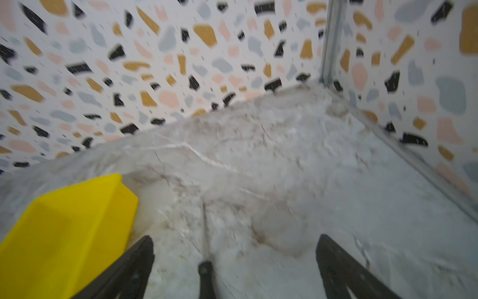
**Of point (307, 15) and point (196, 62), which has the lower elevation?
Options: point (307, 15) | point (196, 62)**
point (196, 62)

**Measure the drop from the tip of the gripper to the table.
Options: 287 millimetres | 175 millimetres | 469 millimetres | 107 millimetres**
175 millimetres

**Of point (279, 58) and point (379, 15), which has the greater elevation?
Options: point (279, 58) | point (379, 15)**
point (379, 15)

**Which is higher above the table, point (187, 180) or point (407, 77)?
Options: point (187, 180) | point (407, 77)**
point (407, 77)

